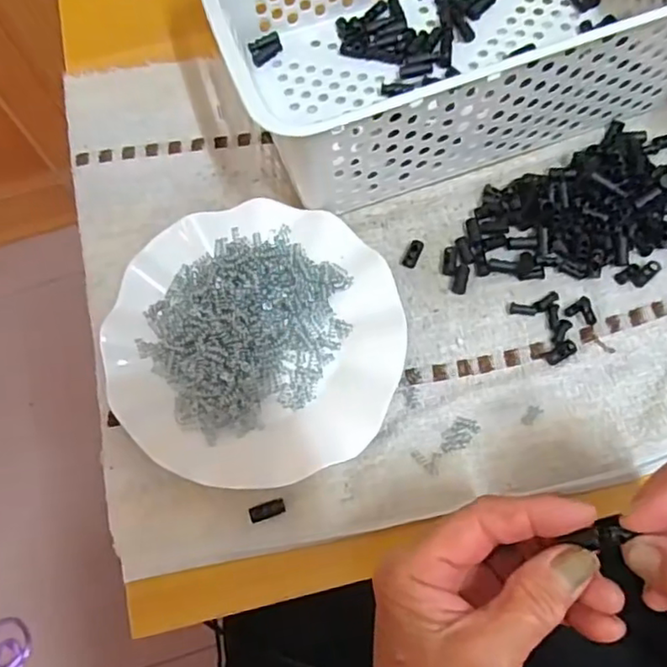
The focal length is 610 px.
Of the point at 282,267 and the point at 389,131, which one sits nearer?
the point at 389,131

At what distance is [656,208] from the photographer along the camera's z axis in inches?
15.97

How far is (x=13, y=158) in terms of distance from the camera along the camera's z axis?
0.837 metres

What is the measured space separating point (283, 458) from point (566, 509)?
165mm

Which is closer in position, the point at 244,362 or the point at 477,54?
the point at 244,362

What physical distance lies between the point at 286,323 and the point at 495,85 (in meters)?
0.185

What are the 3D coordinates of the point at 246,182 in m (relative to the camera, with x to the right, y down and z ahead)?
(-0.062, -0.108, 0.442)

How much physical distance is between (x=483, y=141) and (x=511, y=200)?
4.4cm

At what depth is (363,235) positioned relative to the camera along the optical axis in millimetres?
426

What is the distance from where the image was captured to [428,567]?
0.251m

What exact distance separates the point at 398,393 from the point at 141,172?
24.8cm

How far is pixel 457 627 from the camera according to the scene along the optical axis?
23.8 cm

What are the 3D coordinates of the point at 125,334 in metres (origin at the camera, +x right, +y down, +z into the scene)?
(-0.131, 0.001, 0.385)

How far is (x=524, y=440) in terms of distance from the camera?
1.211 ft

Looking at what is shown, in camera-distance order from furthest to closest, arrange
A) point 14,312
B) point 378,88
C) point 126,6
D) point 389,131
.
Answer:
point 14,312 → point 126,6 → point 378,88 → point 389,131

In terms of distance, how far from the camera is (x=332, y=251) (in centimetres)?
40.4

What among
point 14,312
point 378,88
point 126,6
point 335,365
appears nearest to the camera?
point 335,365

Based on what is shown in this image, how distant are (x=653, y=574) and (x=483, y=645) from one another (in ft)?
0.232

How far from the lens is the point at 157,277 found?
1.318ft

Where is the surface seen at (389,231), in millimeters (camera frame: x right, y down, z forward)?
(38, -70, 426)

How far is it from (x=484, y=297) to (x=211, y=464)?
0.204 meters

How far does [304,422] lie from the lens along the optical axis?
372mm

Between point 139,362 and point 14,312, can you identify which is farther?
point 14,312
